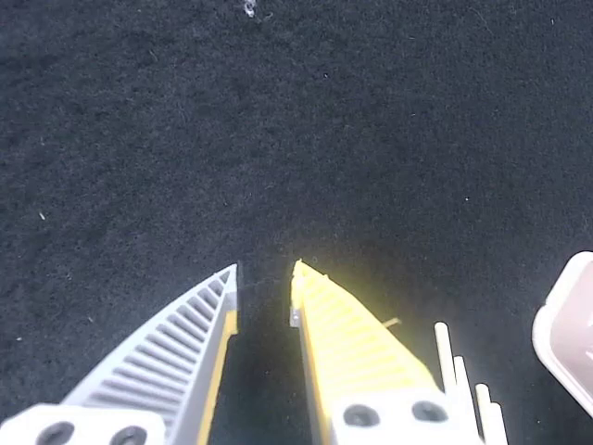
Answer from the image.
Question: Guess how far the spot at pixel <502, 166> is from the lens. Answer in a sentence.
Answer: Relative to the camera, the spot at pixel <502, 166> sits at a depth of 228 millimeters.

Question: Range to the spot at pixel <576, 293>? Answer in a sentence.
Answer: The spot at pixel <576, 293> lies at roughly 227 millimeters from the camera.

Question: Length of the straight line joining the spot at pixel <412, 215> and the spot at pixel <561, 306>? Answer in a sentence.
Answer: The Euclidean distance from the spot at pixel <412, 215> to the spot at pixel <561, 306> measures 99 millimeters.

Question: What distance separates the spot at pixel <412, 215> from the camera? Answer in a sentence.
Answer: The spot at pixel <412, 215> appears at a camera distance of 205 millimeters.

